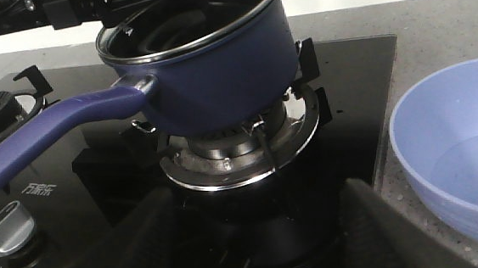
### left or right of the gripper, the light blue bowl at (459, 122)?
Right

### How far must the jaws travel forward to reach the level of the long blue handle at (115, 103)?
Around 6.7 inches

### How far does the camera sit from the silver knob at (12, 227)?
Around 15.8 inches

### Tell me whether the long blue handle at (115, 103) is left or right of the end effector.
Left

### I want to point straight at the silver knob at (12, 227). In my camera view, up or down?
Down

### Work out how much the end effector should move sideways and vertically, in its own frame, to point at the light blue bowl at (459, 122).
Right by 6.1 inches, down by 2.2 inches

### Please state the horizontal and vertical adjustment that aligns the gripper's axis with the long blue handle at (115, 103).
Left by 3.8 inches, down by 1.2 inches

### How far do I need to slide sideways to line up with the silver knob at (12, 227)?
Left by 9.1 inches

